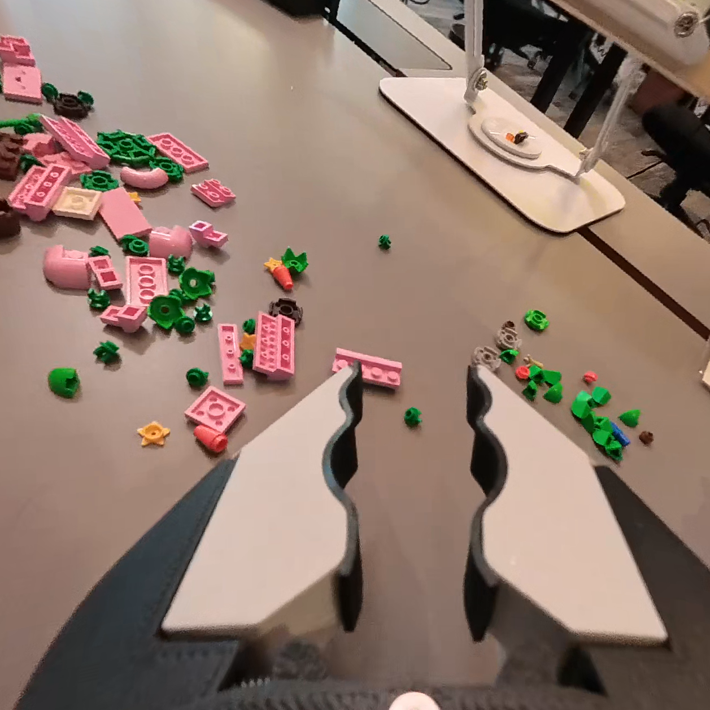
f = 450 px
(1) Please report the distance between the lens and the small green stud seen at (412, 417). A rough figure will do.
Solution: 204 millimeters
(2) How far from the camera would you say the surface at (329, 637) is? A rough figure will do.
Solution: 140 millimeters
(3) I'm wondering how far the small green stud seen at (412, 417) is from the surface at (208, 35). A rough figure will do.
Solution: 370 millimeters
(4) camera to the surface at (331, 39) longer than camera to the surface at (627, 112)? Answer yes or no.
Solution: No
